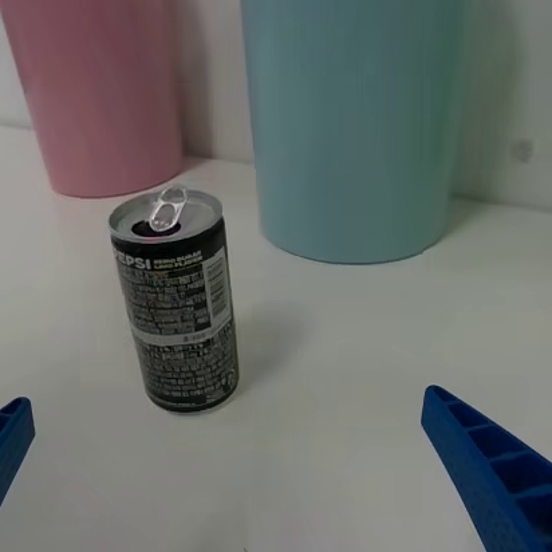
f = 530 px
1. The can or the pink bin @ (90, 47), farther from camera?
the pink bin
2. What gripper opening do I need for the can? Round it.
roughly 5 centimetres
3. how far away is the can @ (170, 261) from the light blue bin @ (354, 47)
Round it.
roughly 18 centimetres
